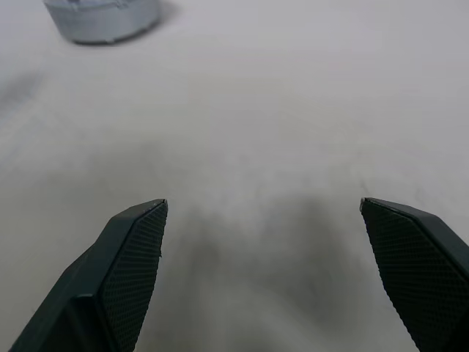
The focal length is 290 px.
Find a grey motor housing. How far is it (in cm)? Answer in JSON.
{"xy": [83, 21], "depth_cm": 23.2}
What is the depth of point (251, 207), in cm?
13.0
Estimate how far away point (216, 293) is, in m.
0.106
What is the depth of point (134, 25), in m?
0.245
